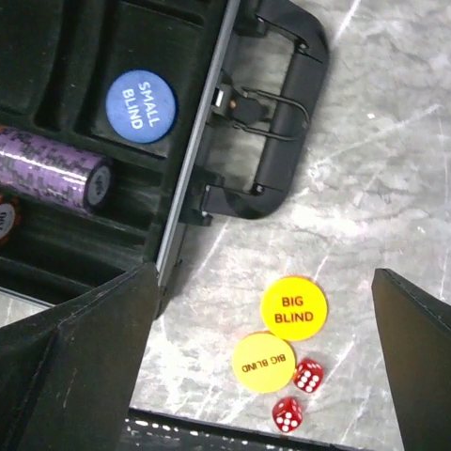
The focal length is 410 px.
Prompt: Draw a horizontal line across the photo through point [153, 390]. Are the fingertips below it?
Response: no

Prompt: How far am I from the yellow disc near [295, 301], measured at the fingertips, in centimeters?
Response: 15.7 centimeters

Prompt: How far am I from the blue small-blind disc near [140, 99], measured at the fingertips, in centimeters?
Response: 18.7 centimeters

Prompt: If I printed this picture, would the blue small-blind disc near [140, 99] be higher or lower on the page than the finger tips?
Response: higher

